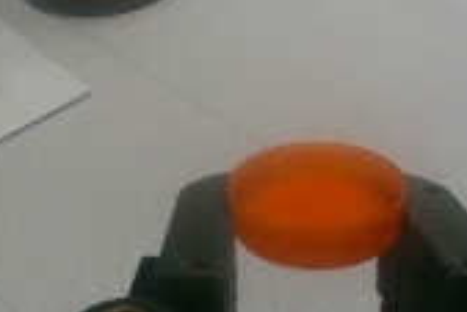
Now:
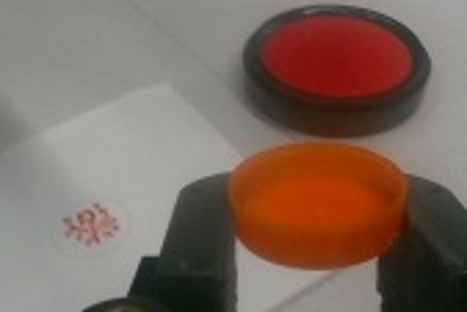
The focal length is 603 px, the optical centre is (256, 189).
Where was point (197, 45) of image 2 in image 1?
out of view
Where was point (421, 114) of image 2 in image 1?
out of view
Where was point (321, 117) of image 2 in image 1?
out of view
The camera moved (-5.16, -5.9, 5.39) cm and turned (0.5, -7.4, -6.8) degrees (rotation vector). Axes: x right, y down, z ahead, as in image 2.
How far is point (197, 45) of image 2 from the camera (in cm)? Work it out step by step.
Match in image 1: out of view, so can't triangulate
Estimated depth ≈ 24.8 cm
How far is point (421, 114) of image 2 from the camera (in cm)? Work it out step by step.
Match in image 1: out of view, so can't triangulate
Estimated depth ≈ 21.6 cm
